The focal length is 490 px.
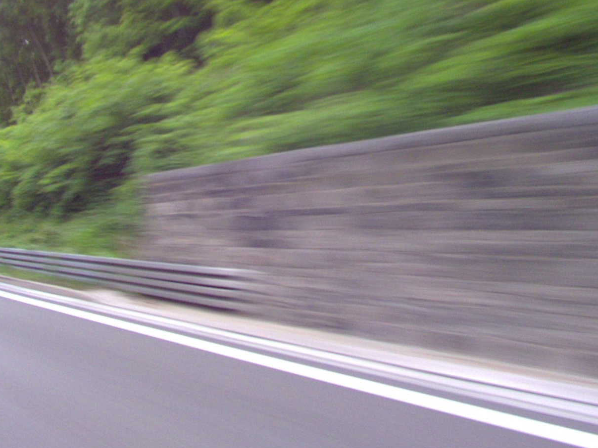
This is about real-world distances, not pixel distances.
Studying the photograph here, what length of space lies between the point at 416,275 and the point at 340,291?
1111 mm

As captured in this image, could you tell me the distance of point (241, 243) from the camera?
8.05m

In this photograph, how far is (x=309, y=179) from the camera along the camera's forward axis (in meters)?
7.20

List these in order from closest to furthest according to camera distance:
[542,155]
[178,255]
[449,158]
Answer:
1. [542,155]
2. [449,158]
3. [178,255]

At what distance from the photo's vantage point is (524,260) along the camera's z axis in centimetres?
532

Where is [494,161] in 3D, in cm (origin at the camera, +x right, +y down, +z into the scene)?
(213, -67, 556)

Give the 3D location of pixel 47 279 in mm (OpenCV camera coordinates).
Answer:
(-6805, 1449, 12904)

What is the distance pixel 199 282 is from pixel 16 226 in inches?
710

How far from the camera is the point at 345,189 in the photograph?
680 cm

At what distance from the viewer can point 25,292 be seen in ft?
39.5

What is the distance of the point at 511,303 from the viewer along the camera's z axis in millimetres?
5386

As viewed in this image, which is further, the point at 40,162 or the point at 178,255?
the point at 40,162

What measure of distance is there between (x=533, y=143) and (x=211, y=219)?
527 centimetres

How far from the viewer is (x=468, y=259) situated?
5.68 m

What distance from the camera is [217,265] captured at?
8379 millimetres

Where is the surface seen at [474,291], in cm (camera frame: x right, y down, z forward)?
(194, 72, 562)

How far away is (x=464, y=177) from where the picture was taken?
5.79 m

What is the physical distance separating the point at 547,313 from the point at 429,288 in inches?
48.4

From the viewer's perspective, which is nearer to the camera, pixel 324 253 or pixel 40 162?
pixel 324 253

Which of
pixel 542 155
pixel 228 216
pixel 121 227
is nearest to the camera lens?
pixel 542 155

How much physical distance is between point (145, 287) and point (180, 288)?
1.54 meters

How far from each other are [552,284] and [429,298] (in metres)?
1.28
